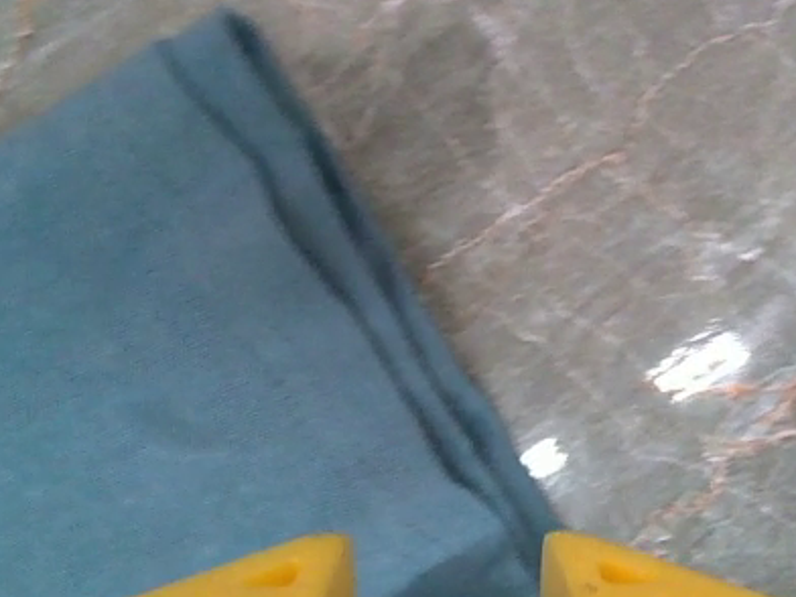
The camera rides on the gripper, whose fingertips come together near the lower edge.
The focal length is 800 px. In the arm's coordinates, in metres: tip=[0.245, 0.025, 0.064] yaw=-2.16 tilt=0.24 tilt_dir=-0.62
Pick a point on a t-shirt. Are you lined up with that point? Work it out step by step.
T-shirt: pixel (53, 360)
Spot straight below the gripper: (446, 405)
Offset right in the picture ≈ -0.069 m
Offset up in the picture ≈ 0.009 m
Picture right, in the arm's axes = (cos(yaw), sin(yaw)) = (cos(-2.16), sin(-2.16)) = (-0.556, -0.831)
Picture up, in the arm's axes = (-sin(yaw), cos(yaw)) = (0.831, -0.556)
Move = offset right × picture right + offset up × picture up = -0.069 × (-0.556, -0.831) + 0.009 × (0.831, -0.556) = (0.046, 0.052) m
Target = tip + move = (0.245, 0.025) + (0.046, 0.052) = (0.291, 0.077) m
Length of the move = √(0.046² + 0.052²) = 0.069 m
Lined up (within 0.02 m)? 0.069 ≥ 0.02, so no
